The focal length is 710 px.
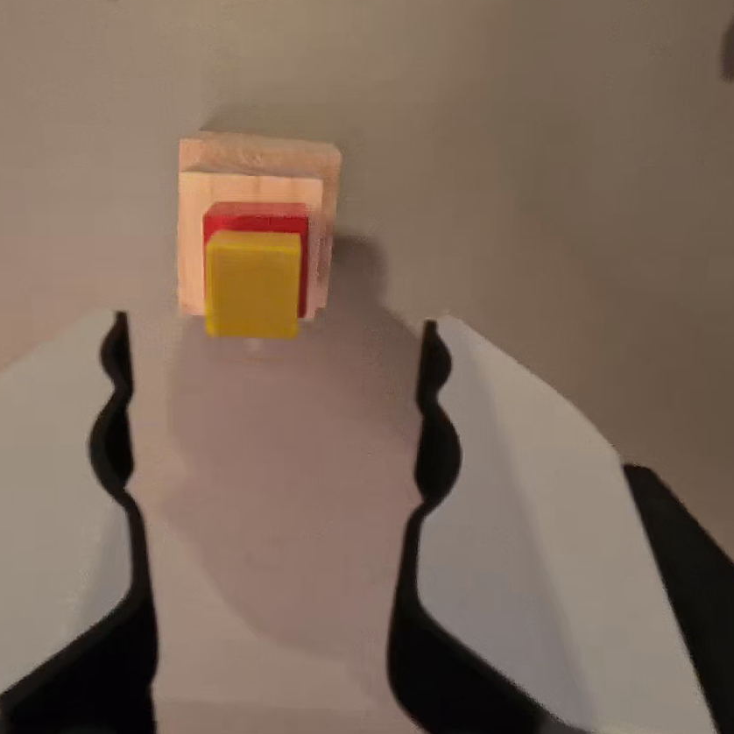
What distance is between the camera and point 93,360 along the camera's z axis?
103mm

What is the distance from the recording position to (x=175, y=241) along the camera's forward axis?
0.896 feet

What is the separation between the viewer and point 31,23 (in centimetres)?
24.0

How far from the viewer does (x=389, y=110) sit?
26.6 cm

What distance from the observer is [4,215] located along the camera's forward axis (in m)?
0.261

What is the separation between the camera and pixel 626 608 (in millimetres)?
76

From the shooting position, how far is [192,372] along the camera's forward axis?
293 millimetres

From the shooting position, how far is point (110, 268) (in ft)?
0.898
